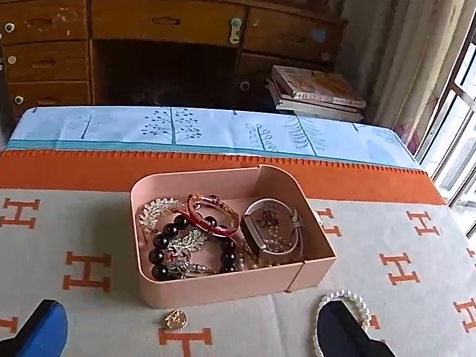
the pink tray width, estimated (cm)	18.0
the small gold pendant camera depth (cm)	28.9
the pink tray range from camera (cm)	38.4
